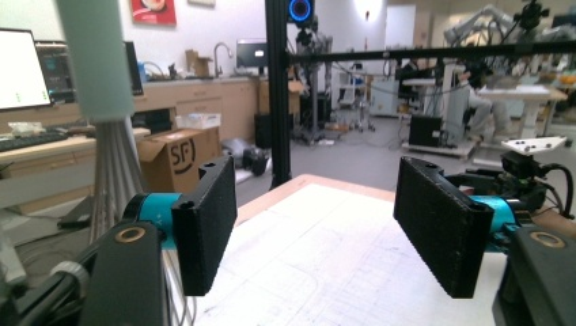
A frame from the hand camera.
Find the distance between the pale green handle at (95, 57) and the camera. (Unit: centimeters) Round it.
Approximately 16 centimeters
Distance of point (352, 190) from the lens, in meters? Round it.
Approximately 0.83 meters
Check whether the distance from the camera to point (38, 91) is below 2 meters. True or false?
True
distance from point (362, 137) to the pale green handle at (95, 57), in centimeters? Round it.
Approximately 410 centimeters
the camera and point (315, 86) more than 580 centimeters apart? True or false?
False
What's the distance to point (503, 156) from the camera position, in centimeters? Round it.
Approximately 45 centimeters
